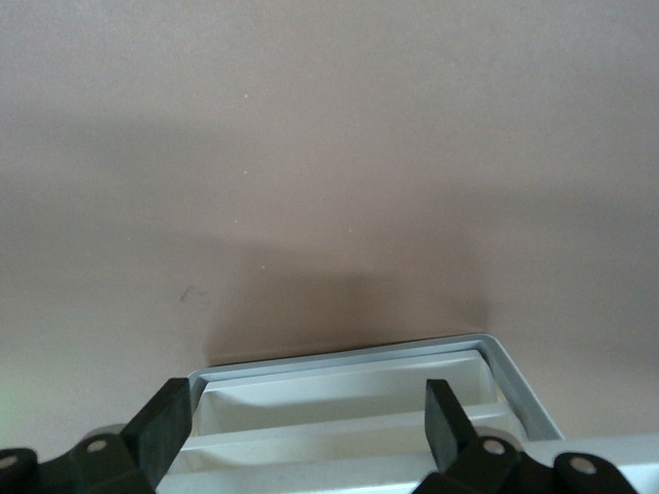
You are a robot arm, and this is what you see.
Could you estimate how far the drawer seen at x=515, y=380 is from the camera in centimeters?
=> 29.8
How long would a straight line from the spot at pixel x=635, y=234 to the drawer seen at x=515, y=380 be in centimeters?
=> 15.7
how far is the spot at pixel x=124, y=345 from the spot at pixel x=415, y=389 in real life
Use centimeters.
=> 27.6
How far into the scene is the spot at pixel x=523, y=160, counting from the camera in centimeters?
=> 30.3
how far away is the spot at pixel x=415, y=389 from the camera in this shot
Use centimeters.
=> 35.4
